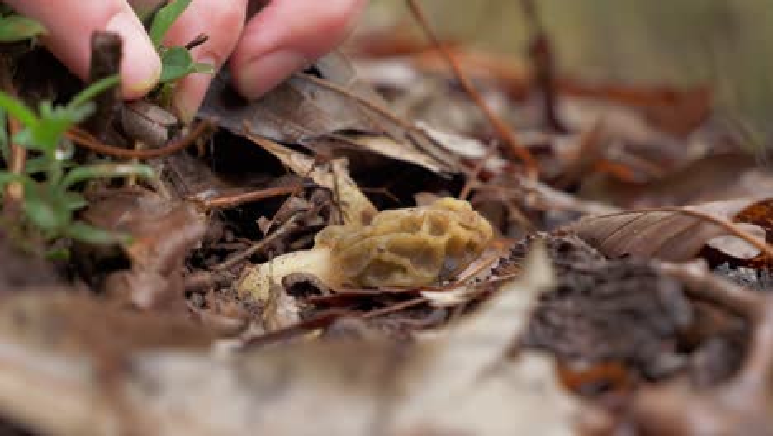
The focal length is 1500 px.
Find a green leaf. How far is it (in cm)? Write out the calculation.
Position in the image: (104, 172)
Endpoints: (61, 180), (152, 169)
Size in the image = √((152 - 61)² + (180 - 169)²) = 92 px
Physical size ≈ 1.4 cm
Depth = focal length · physical size / size in the image = 1500 · 1.4 / 92 = 22.8 cm
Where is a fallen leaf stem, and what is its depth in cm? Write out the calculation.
Position in the image: (137, 154)
Endpoints: (70, 139), (212, 129)
Size in the image = √((212 - 70)² + (139 - 129)²) = 142 px
Physical size ≈ 2.3 cm
Depth = focal length · physical size / size in the image = 1500 · 2.3 / 142 = 24.3 cm
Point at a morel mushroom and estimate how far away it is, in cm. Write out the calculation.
Position in the image: (385, 251)
Endpoints: (240, 284), (491, 228)
Size in the image = √((491 - 240)² + (284 - 228)²) = 257 px
Physical size ≈ 4.8 cm
Depth = focal length · physical size / size in the image = 1500 · 4.8 / 257 = 28.0 cm
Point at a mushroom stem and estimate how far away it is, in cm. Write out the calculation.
Position in the image: (286, 268)
Endpoints: (238, 284), (331, 260)
Size in the image = √((331 - 238)² + (284 - 260)²) = 96 px
Physical size ≈ 1.8 cm
Depth = focal length · physical size / size in the image = 1500 · 1.8 / 96 = 28.1 cm
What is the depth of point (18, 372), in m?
0.197
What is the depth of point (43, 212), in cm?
22.9
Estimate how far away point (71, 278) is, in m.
0.237
